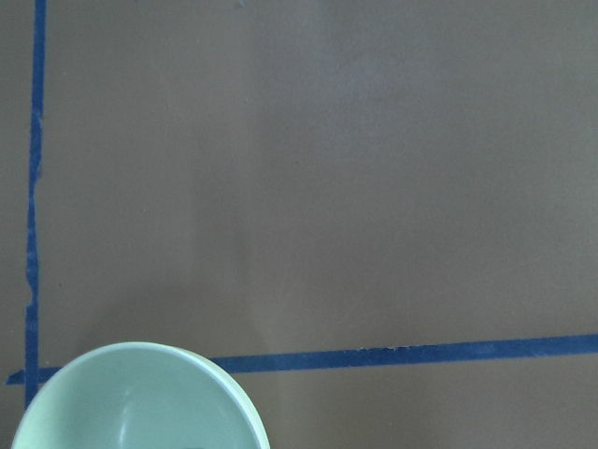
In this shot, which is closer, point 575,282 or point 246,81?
point 575,282

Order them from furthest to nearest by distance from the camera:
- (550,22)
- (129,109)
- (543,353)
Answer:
(129,109) > (550,22) > (543,353)

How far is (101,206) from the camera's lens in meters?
0.290

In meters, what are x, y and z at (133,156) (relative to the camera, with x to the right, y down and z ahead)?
(-0.113, -0.045, 0.291)

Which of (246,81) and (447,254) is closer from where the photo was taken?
(447,254)

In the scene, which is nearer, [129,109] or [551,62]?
[551,62]

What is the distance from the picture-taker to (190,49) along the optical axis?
0.295m

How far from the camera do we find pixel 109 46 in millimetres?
306

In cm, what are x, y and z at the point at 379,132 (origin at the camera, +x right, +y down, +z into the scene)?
(4.9, -5.6, 26.7)

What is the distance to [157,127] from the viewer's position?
291 mm

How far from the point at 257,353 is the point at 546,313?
0.544 feet

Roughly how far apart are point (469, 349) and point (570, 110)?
15.0 centimetres

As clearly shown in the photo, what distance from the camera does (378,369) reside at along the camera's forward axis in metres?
0.249

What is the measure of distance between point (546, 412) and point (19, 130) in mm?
382

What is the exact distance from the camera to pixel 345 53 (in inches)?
10.90

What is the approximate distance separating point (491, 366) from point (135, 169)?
250 mm

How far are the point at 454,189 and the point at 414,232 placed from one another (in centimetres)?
3.5

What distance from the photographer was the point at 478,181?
0.253 metres

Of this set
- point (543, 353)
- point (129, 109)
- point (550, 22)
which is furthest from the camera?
point (129, 109)

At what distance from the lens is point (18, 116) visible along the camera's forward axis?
31.1 centimetres

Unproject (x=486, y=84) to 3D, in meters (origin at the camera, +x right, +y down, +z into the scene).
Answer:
(0.112, -0.083, 0.260)

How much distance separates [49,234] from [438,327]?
0.850 ft

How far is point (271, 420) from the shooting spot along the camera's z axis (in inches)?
10.04
